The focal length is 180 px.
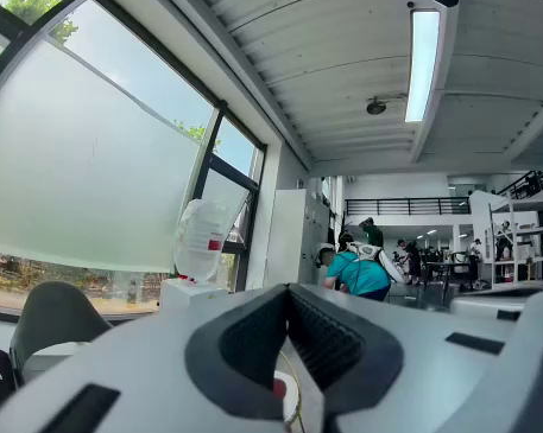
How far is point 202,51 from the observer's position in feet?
3.64

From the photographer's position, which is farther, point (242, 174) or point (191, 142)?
point (242, 174)

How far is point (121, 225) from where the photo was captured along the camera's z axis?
3.488 feet

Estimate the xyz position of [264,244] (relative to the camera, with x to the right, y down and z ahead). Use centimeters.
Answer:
(-8.5, 33.8, 211.8)

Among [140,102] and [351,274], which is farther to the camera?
[351,274]

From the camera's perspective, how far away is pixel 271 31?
1.10m

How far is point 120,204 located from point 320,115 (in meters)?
2.35

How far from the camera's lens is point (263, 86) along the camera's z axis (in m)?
1.69

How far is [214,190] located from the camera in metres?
1.83

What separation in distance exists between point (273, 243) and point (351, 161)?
2045 millimetres

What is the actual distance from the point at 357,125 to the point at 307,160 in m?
1.10

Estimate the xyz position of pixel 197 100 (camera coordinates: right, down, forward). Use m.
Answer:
(-0.755, -1.146, 1.513)

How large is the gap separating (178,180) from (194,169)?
0.19m

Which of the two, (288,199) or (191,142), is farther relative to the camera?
(288,199)

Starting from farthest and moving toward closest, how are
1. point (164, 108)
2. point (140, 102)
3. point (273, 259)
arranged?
1. point (273, 259)
2. point (164, 108)
3. point (140, 102)

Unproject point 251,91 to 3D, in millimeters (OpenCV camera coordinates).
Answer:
(-233, -1333, 1655)

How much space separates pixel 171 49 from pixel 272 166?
173.6 centimetres

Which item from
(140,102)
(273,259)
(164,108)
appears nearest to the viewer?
(140,102)

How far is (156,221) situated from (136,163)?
0.47m

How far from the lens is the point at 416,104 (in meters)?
1.19

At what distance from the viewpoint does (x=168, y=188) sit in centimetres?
136.9

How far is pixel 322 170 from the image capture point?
3.19 meters

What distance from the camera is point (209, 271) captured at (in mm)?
988
